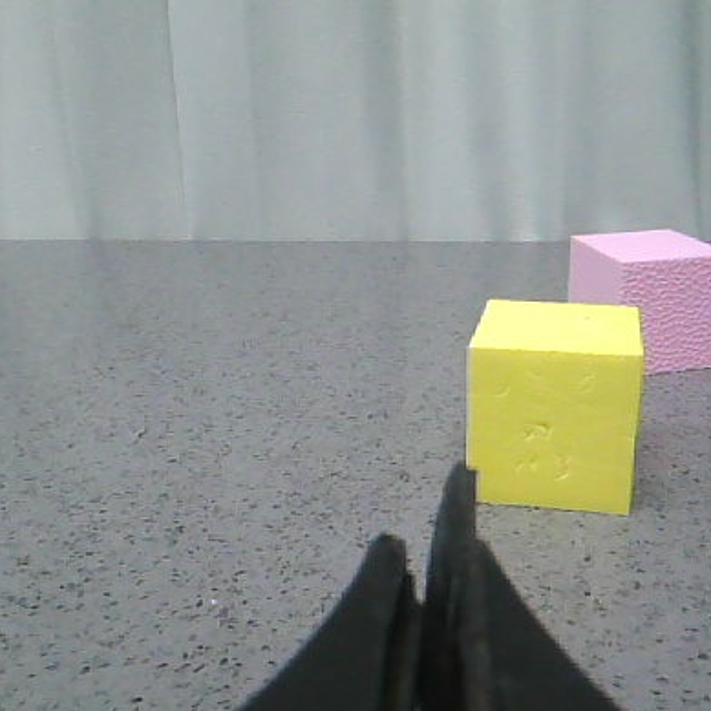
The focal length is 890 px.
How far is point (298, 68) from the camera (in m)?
0.719
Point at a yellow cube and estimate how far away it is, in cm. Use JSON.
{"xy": [556, 366], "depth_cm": 31.1}
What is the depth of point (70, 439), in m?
0.393
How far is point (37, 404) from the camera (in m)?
0.428
